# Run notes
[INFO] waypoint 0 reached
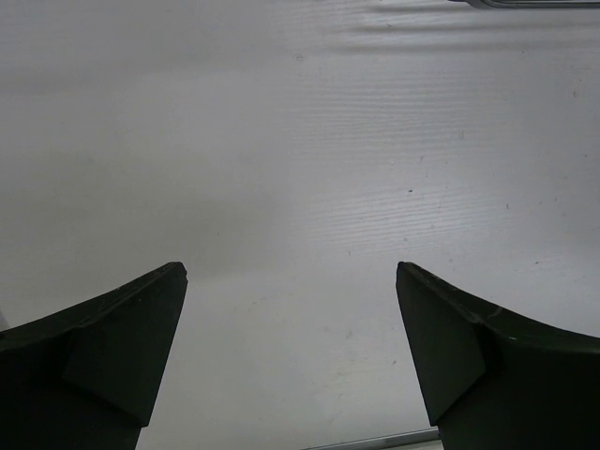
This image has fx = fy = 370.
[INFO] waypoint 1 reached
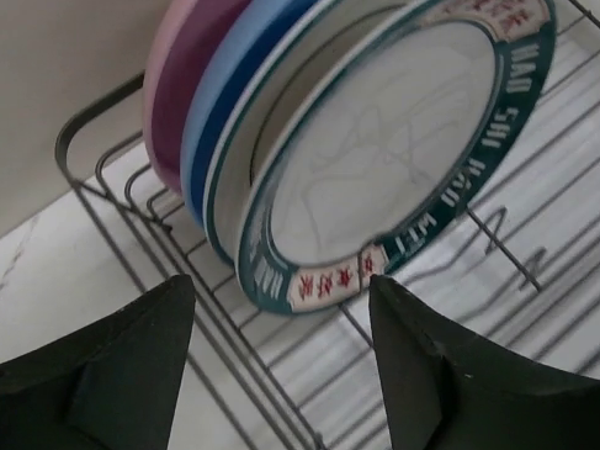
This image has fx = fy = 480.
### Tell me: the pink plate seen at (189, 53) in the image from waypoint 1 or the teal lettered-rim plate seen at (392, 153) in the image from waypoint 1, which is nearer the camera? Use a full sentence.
Measured from the camera, the closer of the pink plate seen at (189, 53) in the image from waypoint 1 and the teal lettered-rim plate seen at (392, 153) in the image from waypoint 1 is the pink plate.

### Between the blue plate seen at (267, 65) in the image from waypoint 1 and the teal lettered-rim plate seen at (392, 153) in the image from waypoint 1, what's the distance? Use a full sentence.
Taking depth into account, the blue plate seen at (267, 65) in the image from waypoint 1 and the teal lettered-rim plate seen at (392, 153) in the image from waypoint 1 are 4.4in apart.

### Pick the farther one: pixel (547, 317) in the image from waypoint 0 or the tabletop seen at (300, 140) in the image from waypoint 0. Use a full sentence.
Between pixel (547, 317) in the image from waypoint 0 and the tabletop seen at (300, 140) in the image from waypoint 0, the greater distance from the camera belongs to pixel (547, 317) in the image from waypoint 0.

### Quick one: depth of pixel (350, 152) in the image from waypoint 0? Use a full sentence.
The scene depth at pixel (350, 152) in the image from waypoint 0 is 10.6in.

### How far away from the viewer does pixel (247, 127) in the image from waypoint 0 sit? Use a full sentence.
Seen from the camera, pixel (247, 127) in the image from waypoint 0 lies at a depth of 9.9in.

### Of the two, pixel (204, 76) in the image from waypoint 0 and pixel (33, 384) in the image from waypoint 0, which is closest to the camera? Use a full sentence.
Checking pixel (204, 76) in the image from waypoint 0 against pixel (33, 384) in the image from waypoint 0, the one with less depth is pixel (33, 384) in the image from waypoint 0.

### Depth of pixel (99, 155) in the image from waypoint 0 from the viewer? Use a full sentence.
The distance between the lens and pixel (99, 155) in the image from waypoint 0 is 9.8in.

